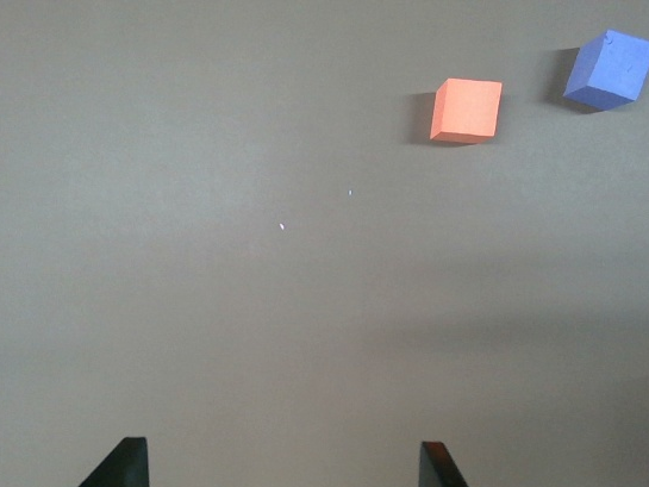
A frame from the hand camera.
> How wide is the indigo-purple block @ x=612, y=64, so I know how far to open the claw? Report lengths in millimeters. Number only.
80
> camera to the indigo-purple block @ x=612, y=64 distance pls
Report lengths in millimeters. Number only.
514
